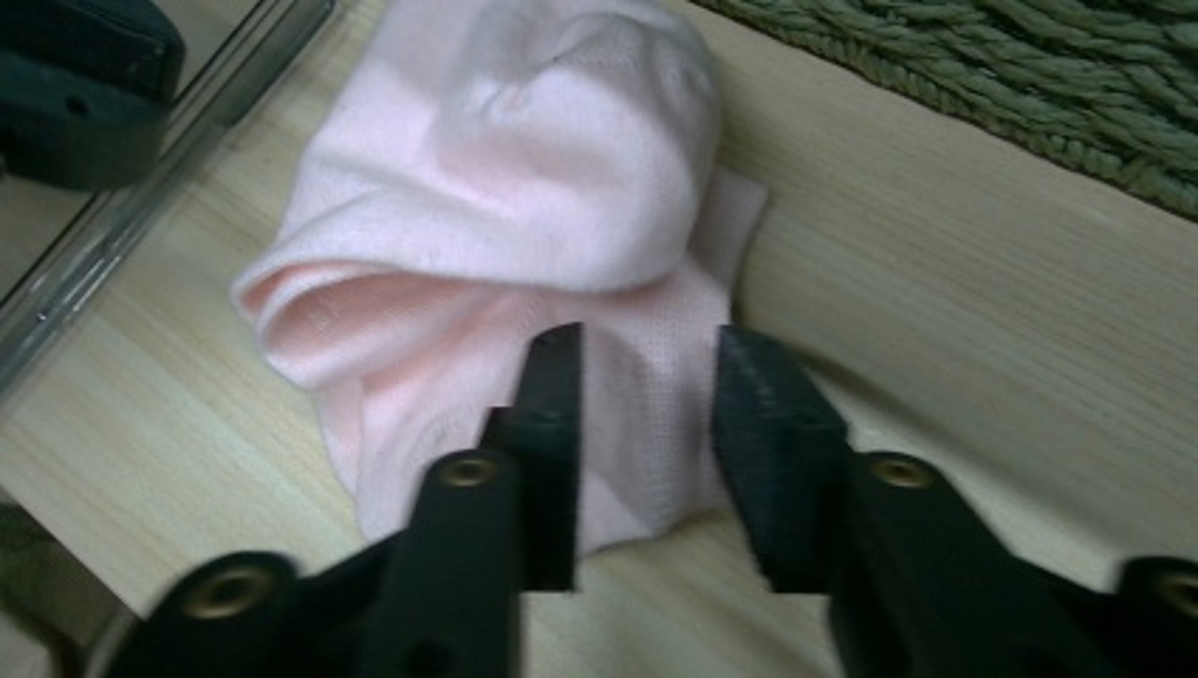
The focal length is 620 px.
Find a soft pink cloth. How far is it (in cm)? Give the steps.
Location: (509, 185)
Opposite edges: (266, 252), (731, 283)
Apparent span = sqrt((731 - 266)^2 + (283 - 252)^2) = 466 px
Actual span: about 8.4 cm
Depth = focal length * actual span / apparent span = 620 * 8.4 / 466 = 11.2 cm
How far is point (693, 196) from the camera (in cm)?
8.9
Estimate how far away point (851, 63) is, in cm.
12.5
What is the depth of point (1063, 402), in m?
0.112
